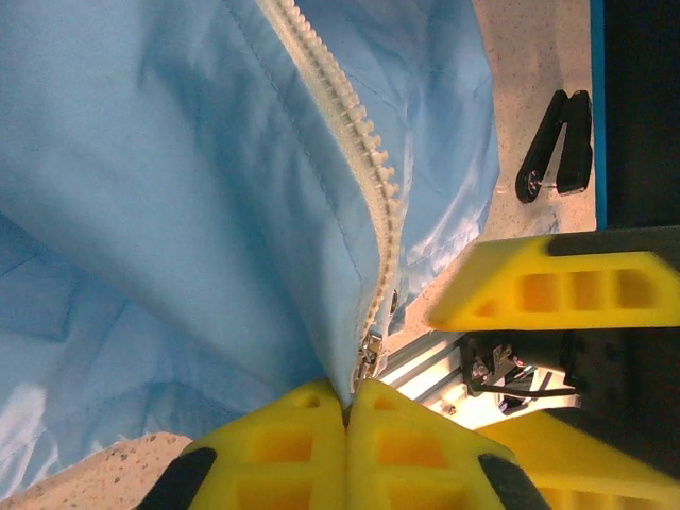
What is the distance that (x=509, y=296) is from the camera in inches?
4.47

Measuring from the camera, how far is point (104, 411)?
213 mm

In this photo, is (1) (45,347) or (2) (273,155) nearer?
(2) (273,155)

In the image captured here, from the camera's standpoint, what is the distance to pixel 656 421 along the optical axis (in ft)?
0.436

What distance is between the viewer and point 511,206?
470 mm

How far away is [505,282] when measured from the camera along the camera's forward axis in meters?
0.113

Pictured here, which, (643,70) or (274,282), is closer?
(274,282)

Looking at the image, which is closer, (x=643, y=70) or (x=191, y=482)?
(x=191, y=482)

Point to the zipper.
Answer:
(351,138)

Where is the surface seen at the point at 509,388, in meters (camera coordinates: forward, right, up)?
(0.476, 0.196, -0.155)

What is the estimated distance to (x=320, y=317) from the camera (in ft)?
0.288

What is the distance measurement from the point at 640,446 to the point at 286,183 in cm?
13.6

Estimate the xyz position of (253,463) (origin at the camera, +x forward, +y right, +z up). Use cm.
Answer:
(6.1, -1.3, -3.1)

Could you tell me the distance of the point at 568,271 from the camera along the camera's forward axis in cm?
11.0

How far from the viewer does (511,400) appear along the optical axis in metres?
0.497

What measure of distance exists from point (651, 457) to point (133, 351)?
219 millimetres

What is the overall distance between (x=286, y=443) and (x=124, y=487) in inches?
8.79

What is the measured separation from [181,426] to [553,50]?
0.563 meters
